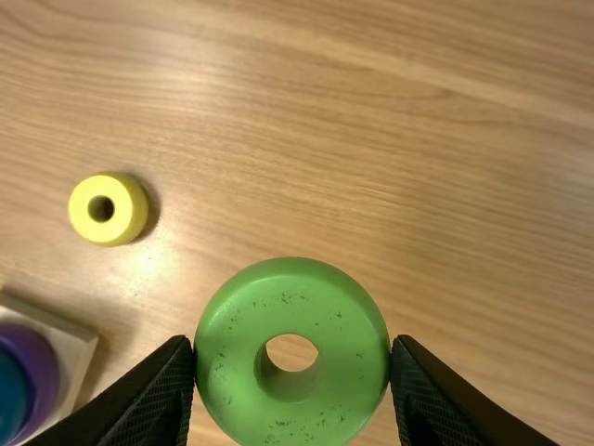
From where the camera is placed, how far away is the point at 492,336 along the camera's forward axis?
23.5 centimetres

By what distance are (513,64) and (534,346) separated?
0.184 meters

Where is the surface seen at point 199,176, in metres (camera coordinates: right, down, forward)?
(-0.062, -0.033, 0.244)

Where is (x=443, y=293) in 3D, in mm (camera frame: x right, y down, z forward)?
(100, 45, 237)

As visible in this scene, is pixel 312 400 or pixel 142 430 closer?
pixel 142 430

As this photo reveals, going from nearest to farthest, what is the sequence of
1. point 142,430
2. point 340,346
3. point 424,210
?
point 142,430 → point 340,346 → point 424,210

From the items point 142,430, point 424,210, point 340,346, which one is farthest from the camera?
point 424,210

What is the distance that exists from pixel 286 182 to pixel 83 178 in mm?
141

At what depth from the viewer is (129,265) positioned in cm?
24.8

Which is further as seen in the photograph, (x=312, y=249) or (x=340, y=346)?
(x=312, y=249)

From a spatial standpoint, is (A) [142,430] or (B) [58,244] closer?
(A) [142,430]

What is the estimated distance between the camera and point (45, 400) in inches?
8.50

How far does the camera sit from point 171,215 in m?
0.245

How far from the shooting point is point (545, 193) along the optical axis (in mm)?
232

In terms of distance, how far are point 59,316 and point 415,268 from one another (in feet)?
0.811

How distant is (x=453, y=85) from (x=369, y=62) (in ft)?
0.185

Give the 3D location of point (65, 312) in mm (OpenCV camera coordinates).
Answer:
(-159, 62, 251)

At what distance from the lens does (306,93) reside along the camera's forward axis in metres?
0.239

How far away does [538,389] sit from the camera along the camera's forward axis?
0.234 meters

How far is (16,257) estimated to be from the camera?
25.2 cm

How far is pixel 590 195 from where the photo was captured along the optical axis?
0.755 ft

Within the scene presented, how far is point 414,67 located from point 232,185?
14.3cm

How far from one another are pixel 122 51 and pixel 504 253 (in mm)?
290
